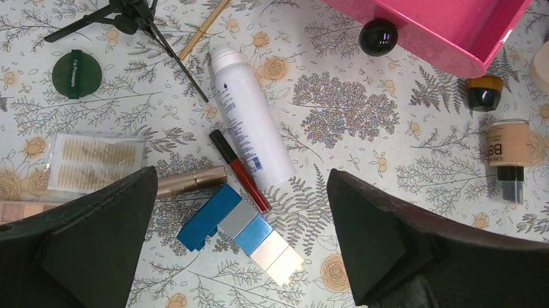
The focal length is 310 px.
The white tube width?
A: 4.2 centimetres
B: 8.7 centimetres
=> A: 4.2 centimetres
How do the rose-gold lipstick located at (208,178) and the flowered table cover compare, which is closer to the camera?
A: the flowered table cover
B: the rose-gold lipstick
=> B: the rose-gold lipstick
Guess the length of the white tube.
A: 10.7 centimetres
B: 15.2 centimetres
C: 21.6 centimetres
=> B: 15.2 centimetres
